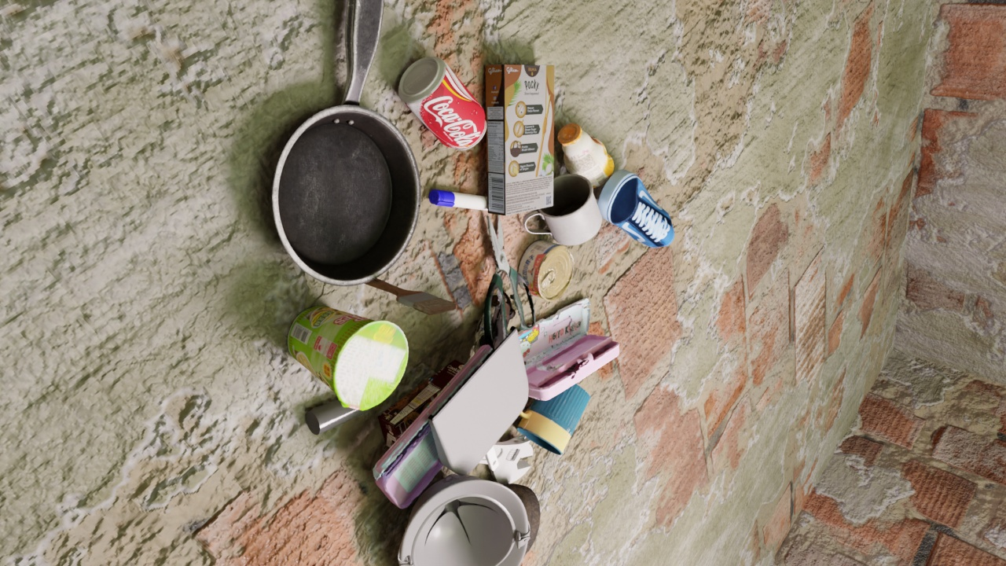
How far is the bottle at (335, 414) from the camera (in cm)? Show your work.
Edge pixels: (312, 433), (359, 410)
Actual size: about 6.3 cm
Size in the image = sqrt((359 - 312)^2 + (433 - 410)^2) = 52 px
Focal length: about 720 px
Depth = focal length * actual size / size in the image = 720 * 6.3 / 52 = 87.2 cm
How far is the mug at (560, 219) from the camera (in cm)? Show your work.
Edge pixels: (523, 218), (603, 219)
Actual size: about 11.5 cm
Size in the image = sqrt((603 - 523)^2 + (219 - 218)^2) = 80 px
Depth = focal length * actual size / size in the image = 720 * 11.5 / 80 = 103.5 cm
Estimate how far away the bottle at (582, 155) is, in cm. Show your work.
Edge pixels: (557, 133), (611, 174)
Actual size: about 9.9 cm
Size in the image = sqrt((611 - 557)^2 + (174 - 133)^2) = 68 px
Depth = focal length * actual size / size in the image = 720 * 9.9 / 68 = 104.8 cm
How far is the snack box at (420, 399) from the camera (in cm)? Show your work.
Edge pixels: (461, 362), (384, 444)
Actual size: about 15.2 cm
Size in the image = sqrt((461 - 384)^2 + (444 - 362)^2) = 112 px
Depth = focal length * actual size / size in the image = 720 * 15.2 / 112 = 97.7 cm
